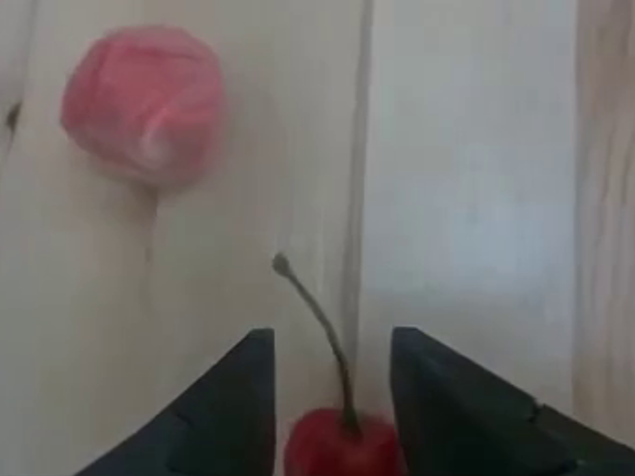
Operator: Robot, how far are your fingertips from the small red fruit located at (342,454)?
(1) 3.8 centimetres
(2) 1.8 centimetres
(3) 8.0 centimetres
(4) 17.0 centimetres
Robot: 2
